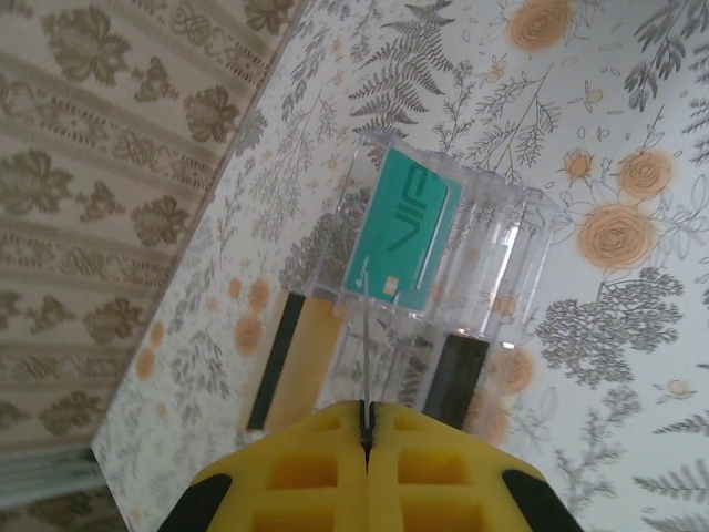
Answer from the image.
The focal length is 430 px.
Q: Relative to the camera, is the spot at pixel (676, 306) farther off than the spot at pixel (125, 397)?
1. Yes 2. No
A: 2. No
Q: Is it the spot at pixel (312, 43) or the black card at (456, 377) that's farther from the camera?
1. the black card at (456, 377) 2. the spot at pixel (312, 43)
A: 2. the spot at pixel (312, 43)
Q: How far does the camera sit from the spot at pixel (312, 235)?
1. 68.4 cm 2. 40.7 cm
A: 2. 40.7 cm
